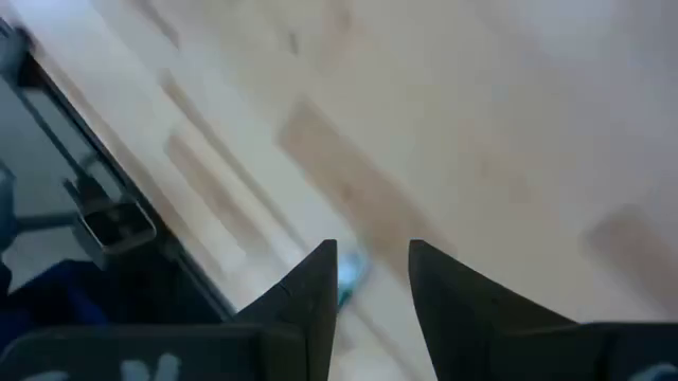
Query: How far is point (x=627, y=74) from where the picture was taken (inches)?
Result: Roughly 5.3 in from the viewpoint.
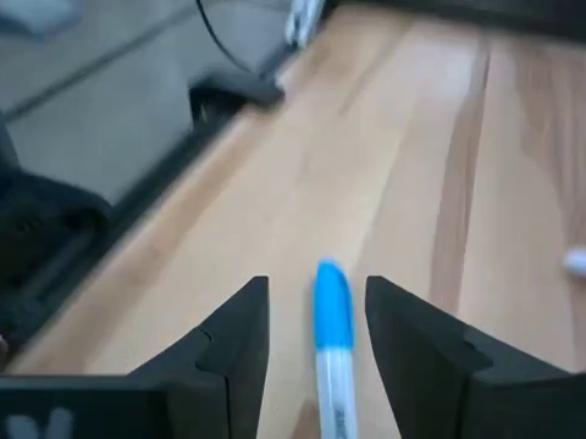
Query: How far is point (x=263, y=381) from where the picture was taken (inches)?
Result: Roughly 3.6 in from the viewpoint.
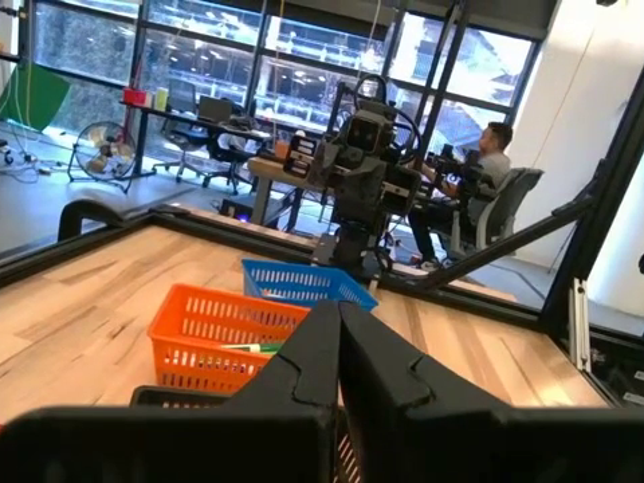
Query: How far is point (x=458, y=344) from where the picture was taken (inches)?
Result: Roughly 24.5 in from the viewpoint.
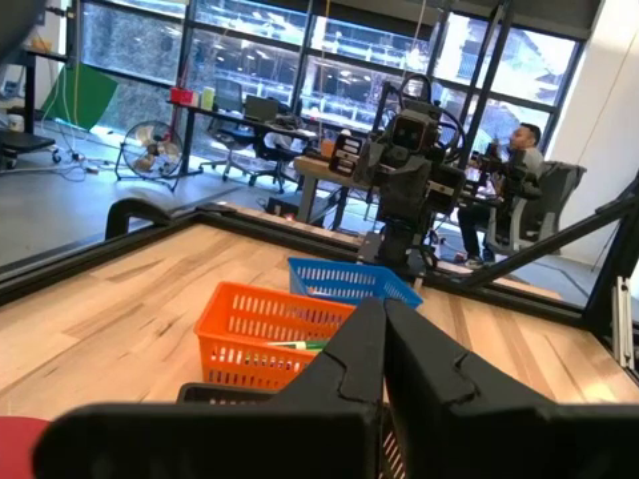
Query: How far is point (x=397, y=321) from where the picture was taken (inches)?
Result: Roughly 3.5 in from the viewpoint.
